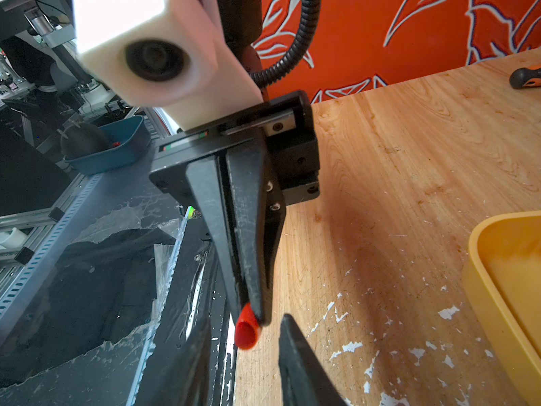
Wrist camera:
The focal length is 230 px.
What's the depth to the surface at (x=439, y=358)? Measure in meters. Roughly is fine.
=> 0.24 meters
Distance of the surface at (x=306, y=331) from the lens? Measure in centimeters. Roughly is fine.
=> 27 centimeters
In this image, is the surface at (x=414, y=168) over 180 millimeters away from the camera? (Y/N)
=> Y
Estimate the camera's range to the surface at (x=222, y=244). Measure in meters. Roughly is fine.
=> 0.11 meters
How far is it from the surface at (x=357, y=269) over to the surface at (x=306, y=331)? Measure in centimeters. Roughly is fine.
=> 10 centimeters
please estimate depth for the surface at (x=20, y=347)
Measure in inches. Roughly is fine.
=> 13 inches
